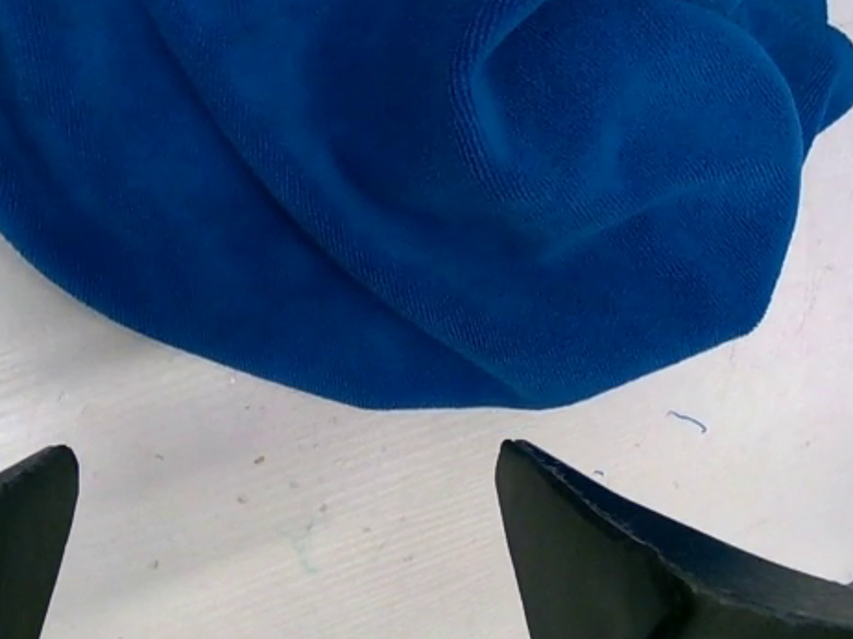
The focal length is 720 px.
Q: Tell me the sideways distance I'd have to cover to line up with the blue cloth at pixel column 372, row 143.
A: Just about 2.1 centimetres to the right.
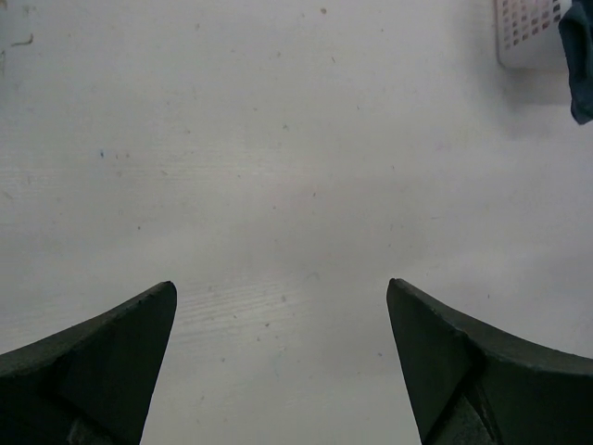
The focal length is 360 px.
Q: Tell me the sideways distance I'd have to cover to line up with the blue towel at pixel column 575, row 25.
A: Just about 27.6 centimetres to the right.
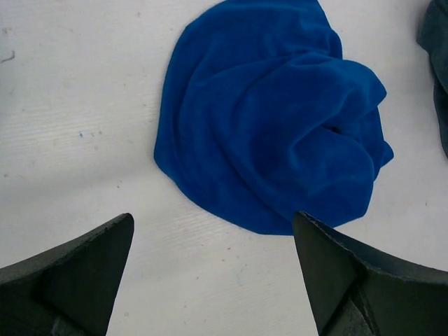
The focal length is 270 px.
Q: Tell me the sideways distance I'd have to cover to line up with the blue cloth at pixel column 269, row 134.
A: Just about 5.3 centimetres to the right.
